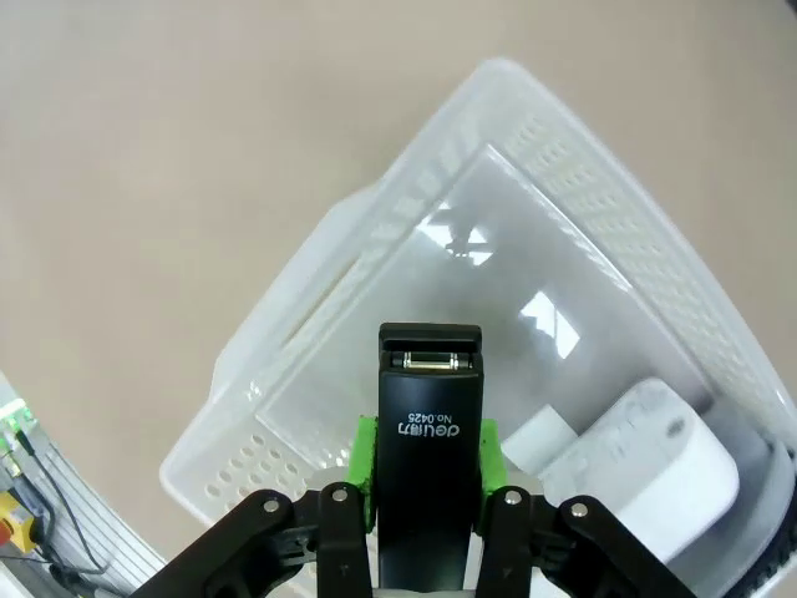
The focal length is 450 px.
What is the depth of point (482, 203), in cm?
20.7
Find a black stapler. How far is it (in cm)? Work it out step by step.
Pixel: (427, 436)
Opposite edges: (375, 456), (479, 459)
Size in pixels = sqrt((479 - 375)^2 + (459 - 456)^2) = 104 px
Physical size ≈ 2.8 cm
Depth = focal length * physical size / size in pixels = 450 * 2.8 / 104 = 12.1 cm
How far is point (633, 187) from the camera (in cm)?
19.4
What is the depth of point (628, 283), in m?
0.206
